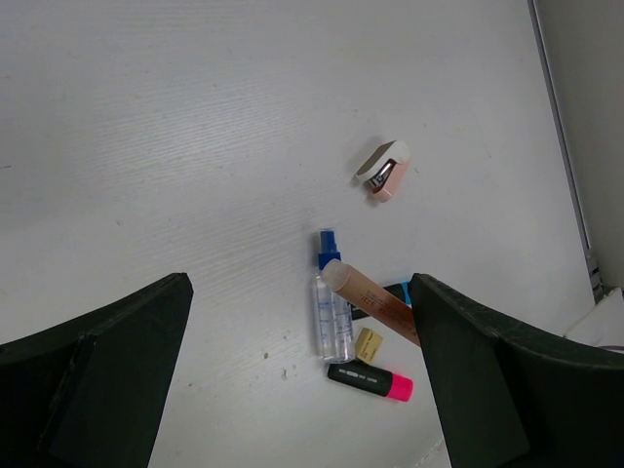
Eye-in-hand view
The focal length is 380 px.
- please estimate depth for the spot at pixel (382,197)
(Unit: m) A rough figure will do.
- About 0.41 meters.
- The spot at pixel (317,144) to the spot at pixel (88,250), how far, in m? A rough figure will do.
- Roughly 0.23 meters in a straight line.
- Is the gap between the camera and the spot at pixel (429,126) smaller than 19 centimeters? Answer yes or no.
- no
